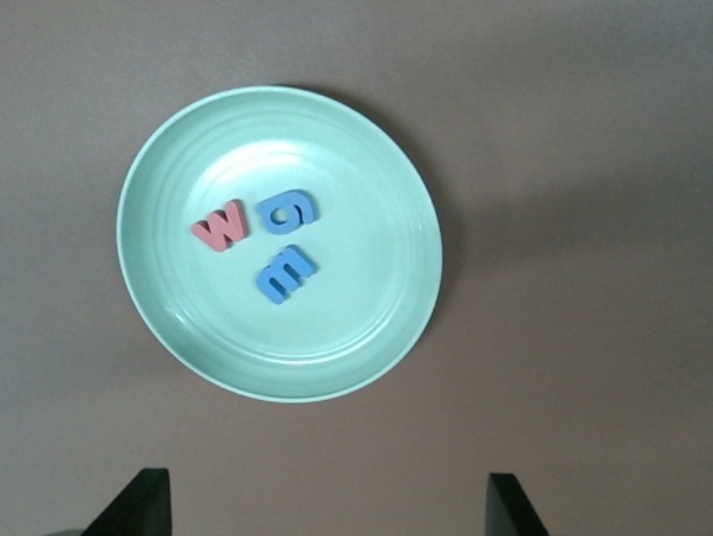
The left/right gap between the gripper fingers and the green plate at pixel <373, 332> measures 0.7 inches right.
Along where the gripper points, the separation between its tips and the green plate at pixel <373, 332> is 7.5 inches.
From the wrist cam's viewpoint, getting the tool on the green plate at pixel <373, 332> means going up.
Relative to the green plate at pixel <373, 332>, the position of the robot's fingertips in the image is lower.
